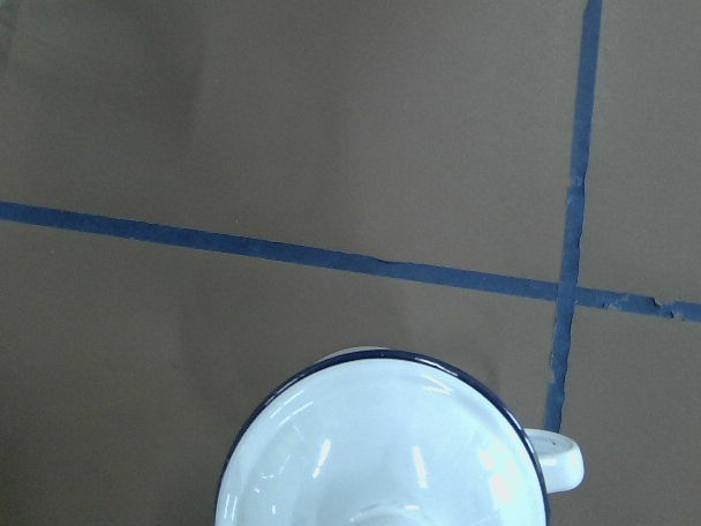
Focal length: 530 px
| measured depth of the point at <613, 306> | 28 cm |
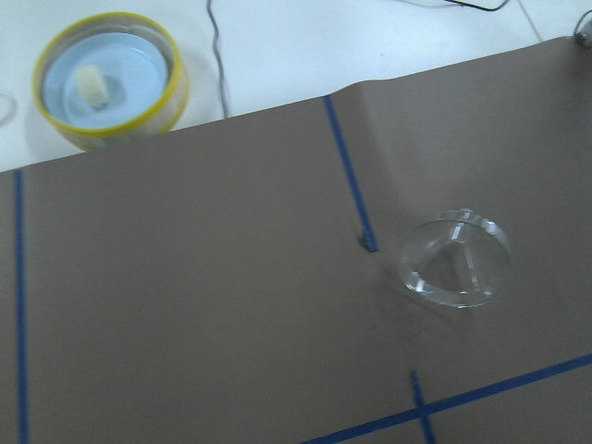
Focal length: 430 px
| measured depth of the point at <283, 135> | 55 cm |
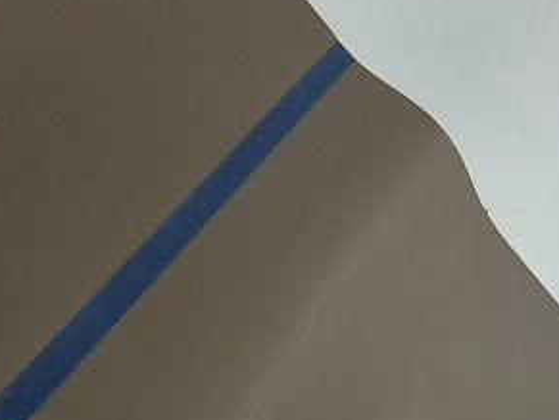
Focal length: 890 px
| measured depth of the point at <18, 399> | 23 cm |
